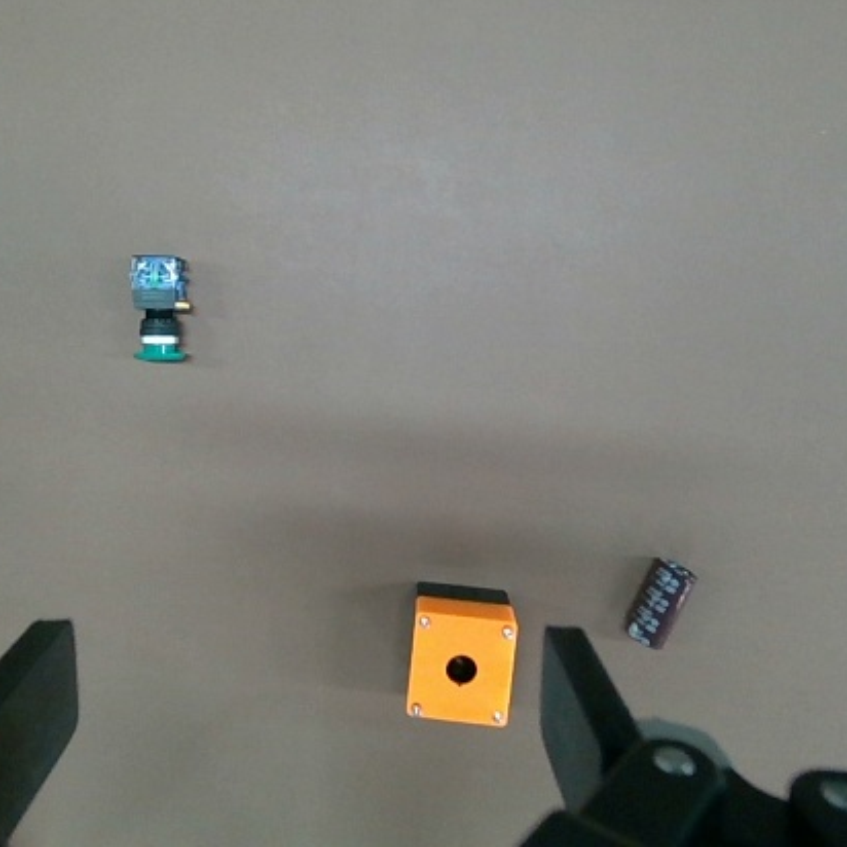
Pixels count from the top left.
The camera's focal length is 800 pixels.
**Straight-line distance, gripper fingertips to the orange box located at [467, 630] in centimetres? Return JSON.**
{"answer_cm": 42.6}

